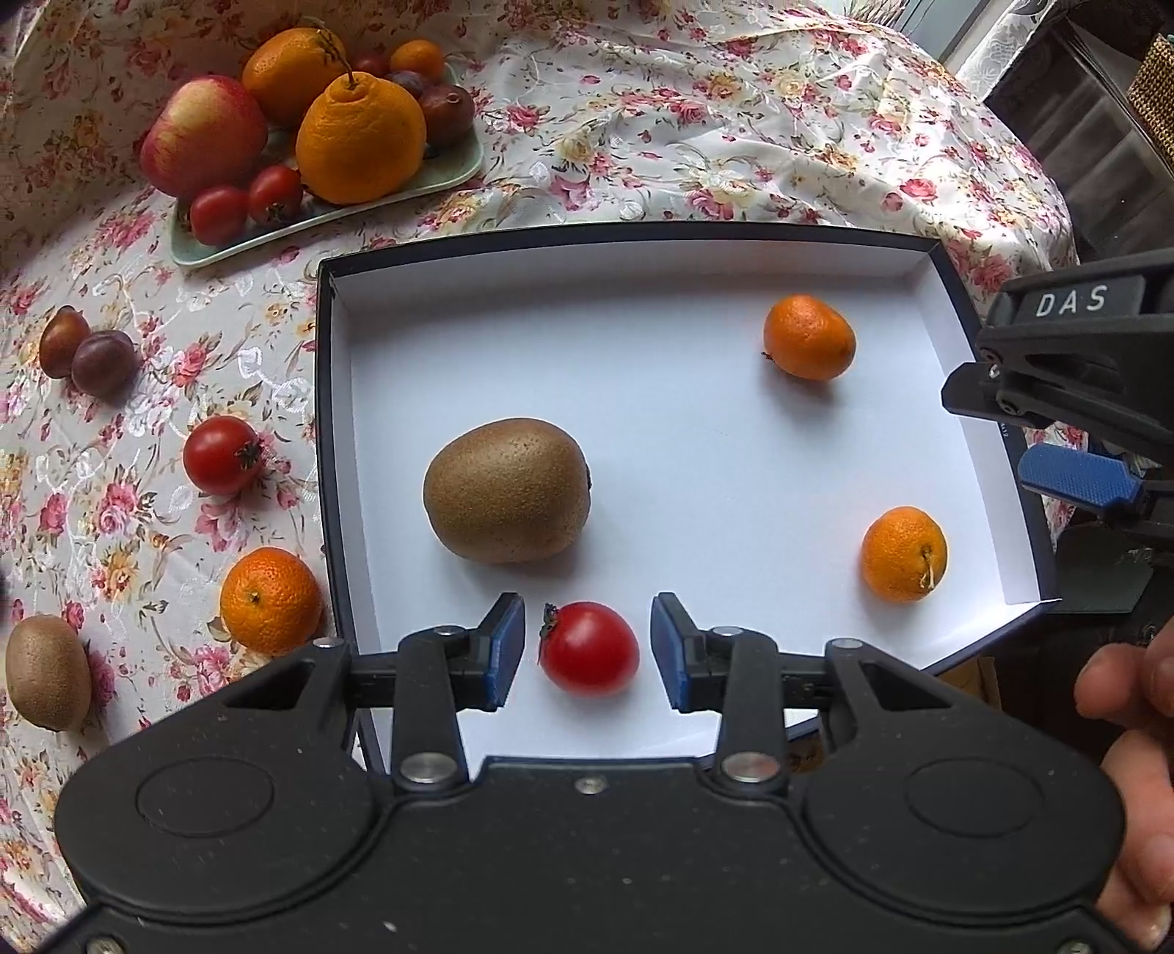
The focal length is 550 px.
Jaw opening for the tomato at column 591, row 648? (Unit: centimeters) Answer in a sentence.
The physical width of the tomato at column 591, row 648 comes out to 3.5 cm.

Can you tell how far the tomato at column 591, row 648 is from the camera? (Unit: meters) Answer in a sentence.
Along the camera's viewing axis, the tomato at column 591, row 648 is 0.181 m out.

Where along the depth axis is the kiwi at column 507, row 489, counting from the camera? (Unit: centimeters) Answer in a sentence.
The range from the camera to the kiwi at column 507, row 489 is 17.3 cm.

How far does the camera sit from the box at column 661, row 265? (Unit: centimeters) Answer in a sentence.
In this image, the depth of the box at column 661, row 265 is roughly 24.2 cm.

